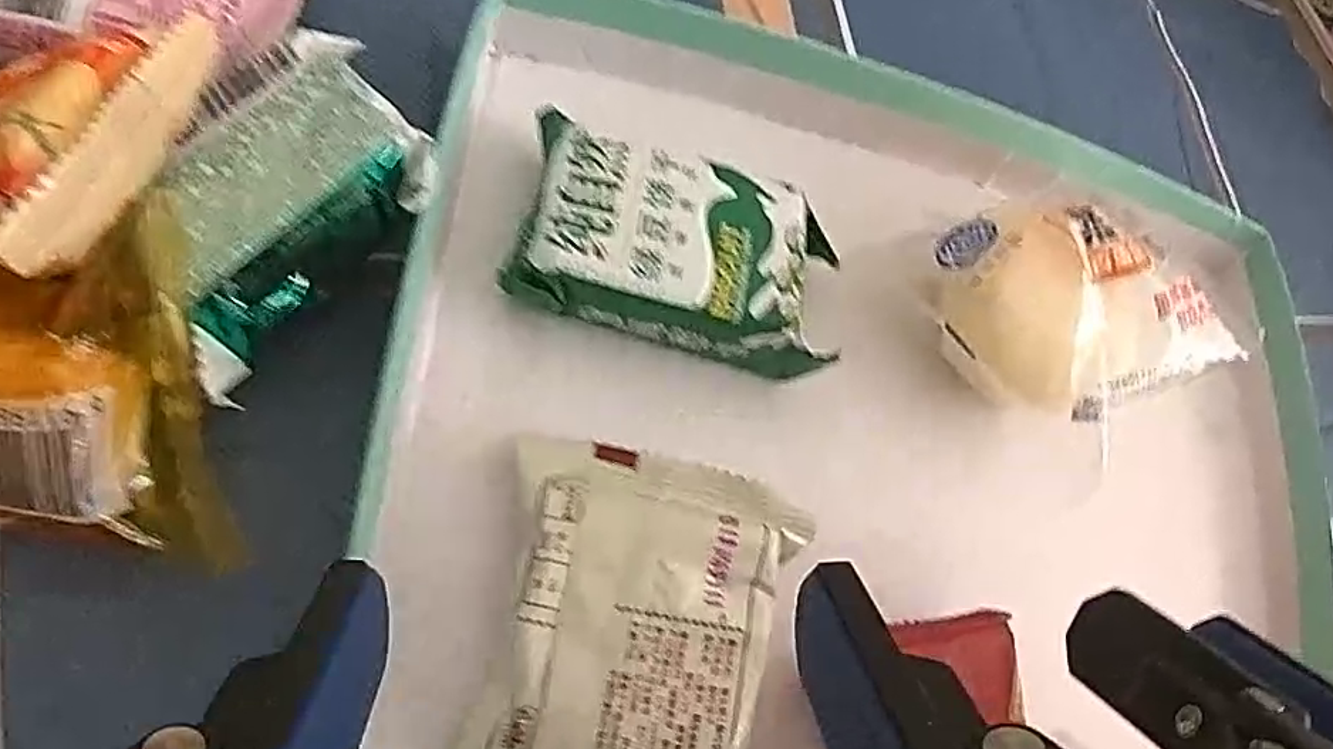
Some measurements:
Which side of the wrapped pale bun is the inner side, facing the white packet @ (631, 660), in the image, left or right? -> left
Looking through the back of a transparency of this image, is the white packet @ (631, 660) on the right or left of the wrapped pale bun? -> right
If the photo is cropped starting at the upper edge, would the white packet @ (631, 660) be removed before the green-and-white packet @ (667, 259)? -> no
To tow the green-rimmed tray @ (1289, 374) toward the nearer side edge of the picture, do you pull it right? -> yes
